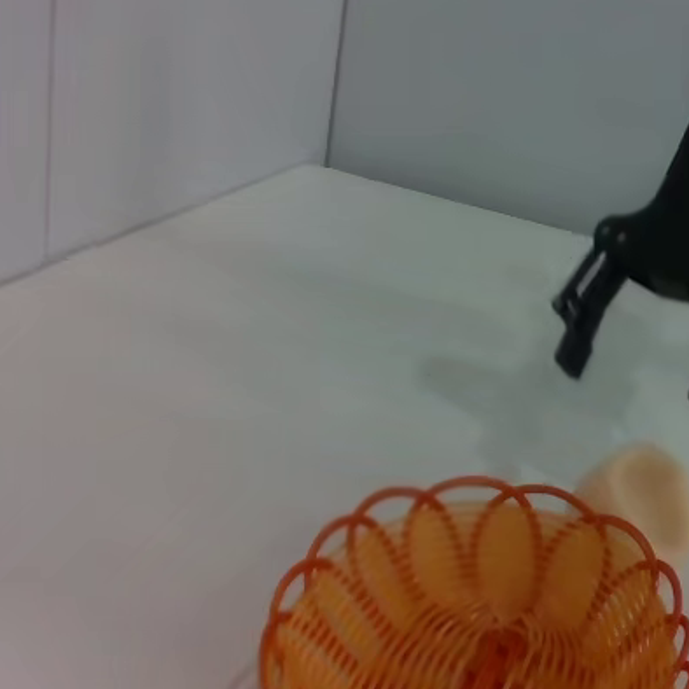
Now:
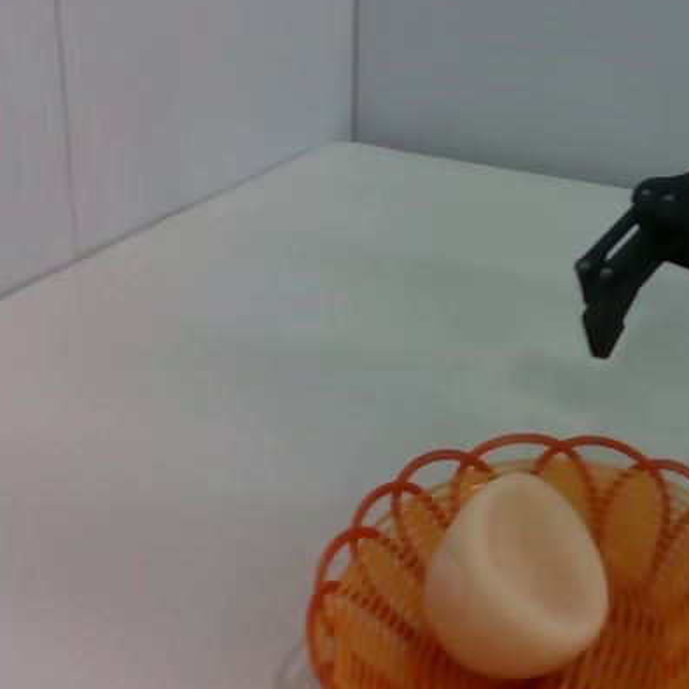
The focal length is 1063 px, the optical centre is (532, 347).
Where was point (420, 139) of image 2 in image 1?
[393, 168]
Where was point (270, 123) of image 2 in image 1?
[247, 142]
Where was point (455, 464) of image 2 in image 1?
[411, 501]
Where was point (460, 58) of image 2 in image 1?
[439, 95]
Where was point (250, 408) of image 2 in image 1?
[210, 429]
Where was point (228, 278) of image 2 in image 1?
[195, 295]
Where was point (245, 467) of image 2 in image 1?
[201, 488]
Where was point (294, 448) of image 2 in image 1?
[251, 472]
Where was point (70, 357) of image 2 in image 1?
[34, 364]
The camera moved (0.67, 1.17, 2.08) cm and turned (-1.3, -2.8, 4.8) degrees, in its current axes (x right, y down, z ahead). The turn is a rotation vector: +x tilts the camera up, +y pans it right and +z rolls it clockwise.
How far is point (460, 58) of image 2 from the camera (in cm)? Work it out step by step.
Same point in image 1: (439, 95)
Lens distortion: small
With the camera's turn undone = (439, 95) rotated by (1.3, 2.8, -4.8) degrees = (469, 77)
Shift in y = 77 - 58 = 19 px
Pixels from centre = 77 - 347 = -270 px
Depth = (focal length · move down - pixels from centre · move ahead) / shift = (1063 · 1.17 - (-270) · 2.08) / 19 = (1243.71 - (-561.6)) / 19 = 1805.31 / 19 = 95.0 cm
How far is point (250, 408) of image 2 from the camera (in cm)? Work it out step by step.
Same point in image 1: (210, 429)
Lens distortion: small
With the camera's turn undone = (210, 429) rotated by (1.3, 2.8, -4.8) degrees = (273, 428)
Shift in x = 273 - 250 = 23 px
Pixels from centre = 273 - 532 = -259 px
Depth = (focal length · move right - pixels from centre · move ahead) / shift = (1063 · 0.67 - (-259) · 2.08) / 23 = (712.21 - (-538.72)) / 23 = 1250.93 / 23 = 54.4 cm
